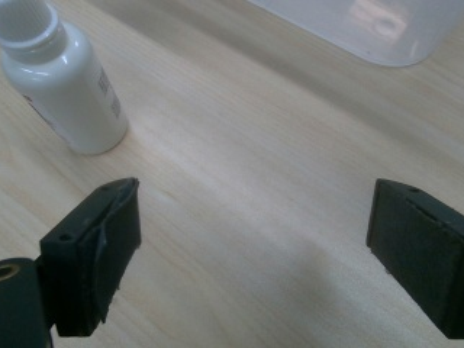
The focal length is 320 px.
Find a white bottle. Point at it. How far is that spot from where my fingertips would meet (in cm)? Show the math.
Where the fingertips would meet: pixel (249, 192), depth ≈ 11.2 cm
White bottle: pixel (61, 83), depth ≈ 10.5 cm
Forward = object depth - fingertip depth = 10.5 - 11.2 = -0.7 cm
Right of the fingertips ≈ -6.3 cm
Down from the fingertips ≈ -3.7 cm
Straight-line distance = √(forward² + right² + down²) = √((-0.7)² + (-6.3)² + (-3.7)²) = 7.3 cm
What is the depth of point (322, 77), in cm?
16.4
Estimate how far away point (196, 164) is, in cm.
14.6
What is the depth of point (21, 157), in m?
0.148
